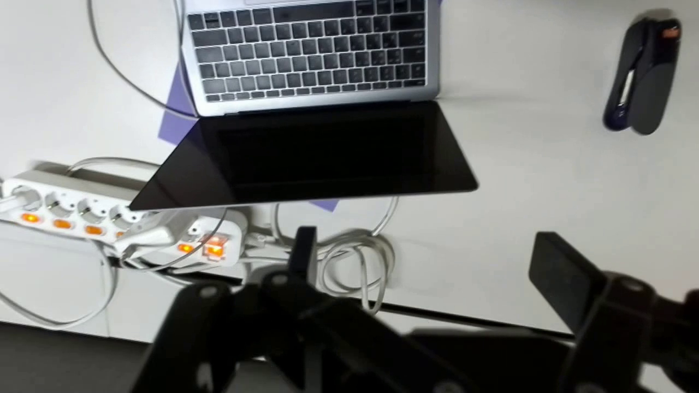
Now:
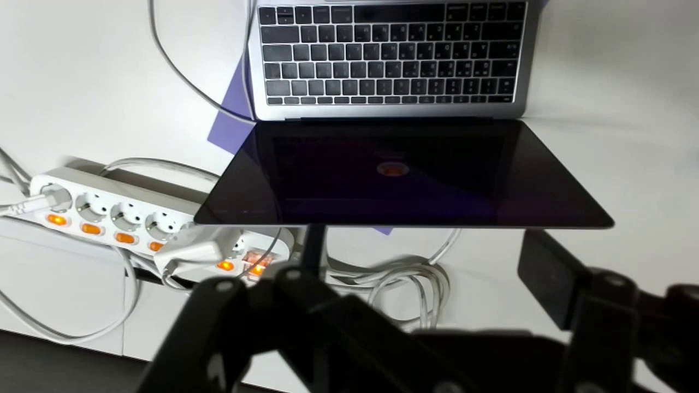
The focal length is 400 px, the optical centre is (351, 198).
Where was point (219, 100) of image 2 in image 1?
[164, 101]
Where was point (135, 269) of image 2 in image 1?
[110, 258]
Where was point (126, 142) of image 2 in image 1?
[86, 143]
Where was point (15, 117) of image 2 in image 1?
out of view
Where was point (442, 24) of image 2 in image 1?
[353, 19]
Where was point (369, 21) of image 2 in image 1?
[288, 21]
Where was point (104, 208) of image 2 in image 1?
[72, 205]
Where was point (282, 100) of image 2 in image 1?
[219, 97]
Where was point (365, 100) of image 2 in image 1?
[293, 92]
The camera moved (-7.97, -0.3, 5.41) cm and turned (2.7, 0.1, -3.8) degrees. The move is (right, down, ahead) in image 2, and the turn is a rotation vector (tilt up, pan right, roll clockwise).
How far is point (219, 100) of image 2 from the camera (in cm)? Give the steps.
In image 1: (164, 101)
Lens distortion: small
Corrected for the turn = (164, 101) rotated by (-2.7, -0.1, 3.8) degrees = (171, 109)
Parallax in x = 171 - 219 = -48 px
Pixels from centre = 171 - 351 = -180 px
Depth = (focal length · move right - pixels from centre · move ahead) / parallax = (400 · (-7.97) - (-180) · 5.41) / (-48) = (-3188 - (-973.8)) / (-48) = -2214.2 / (-48) = 46.1 cm
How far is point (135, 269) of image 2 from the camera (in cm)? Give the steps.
In image 1: (110, 258)
Lens distortion: small
Corrected for the turn = (110, 258) rotated by (-2.7, -0.1, 3.8) degrees = (103, 261)
Parallax in x = 103 - 135 = -32 px
Pixels from centre = 103 - 351 = -248 px
Depth = (focal length · move right - pixels from centre · move ahead) / parallax = (400 · (-7.97) - (-248) · 5.41) / (-32) = (-3188 - (-1341.68)) / (-32) = -1846.32 / (-32) = 57.7 cm
